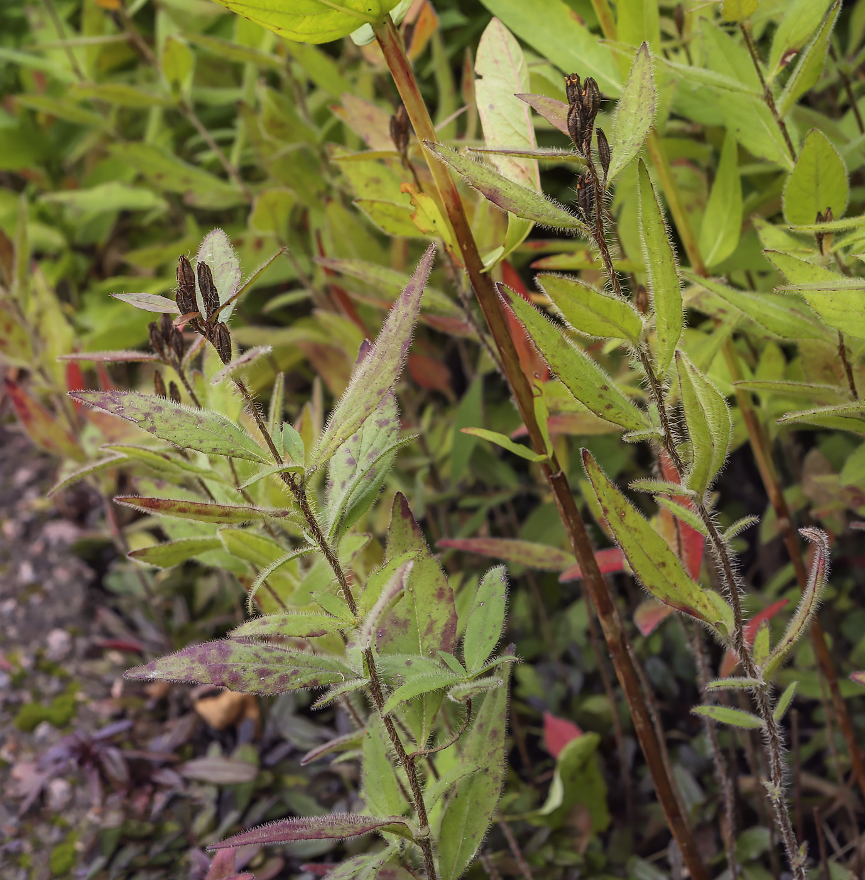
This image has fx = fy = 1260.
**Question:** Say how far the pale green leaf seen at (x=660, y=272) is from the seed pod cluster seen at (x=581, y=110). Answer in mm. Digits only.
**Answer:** 42

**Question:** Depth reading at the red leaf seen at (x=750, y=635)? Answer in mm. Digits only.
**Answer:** 397

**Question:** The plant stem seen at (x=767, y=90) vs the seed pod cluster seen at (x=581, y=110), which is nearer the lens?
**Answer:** seed pod cluster

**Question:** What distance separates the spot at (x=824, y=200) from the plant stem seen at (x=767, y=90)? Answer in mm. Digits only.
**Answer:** 42

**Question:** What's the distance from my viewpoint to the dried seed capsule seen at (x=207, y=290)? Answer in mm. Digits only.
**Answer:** 286

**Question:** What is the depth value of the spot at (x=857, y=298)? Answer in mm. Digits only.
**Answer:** 321

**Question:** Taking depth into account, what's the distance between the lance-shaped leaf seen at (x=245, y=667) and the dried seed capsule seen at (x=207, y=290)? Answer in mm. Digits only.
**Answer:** 89

